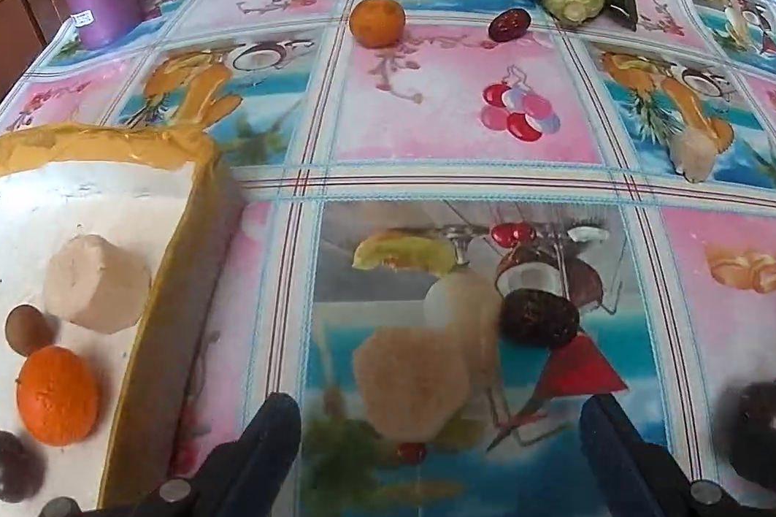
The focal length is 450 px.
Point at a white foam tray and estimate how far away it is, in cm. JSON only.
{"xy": [79, 193], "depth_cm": 16.4}
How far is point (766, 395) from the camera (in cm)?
11.4
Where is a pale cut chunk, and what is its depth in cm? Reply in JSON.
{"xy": [413, 378], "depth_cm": 11.1}
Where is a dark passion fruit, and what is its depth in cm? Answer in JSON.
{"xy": [538, 317], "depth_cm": 13.9}
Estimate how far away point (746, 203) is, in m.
0.191
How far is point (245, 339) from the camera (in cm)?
14.5
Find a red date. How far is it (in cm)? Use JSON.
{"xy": [508, 24], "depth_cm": 23.4}
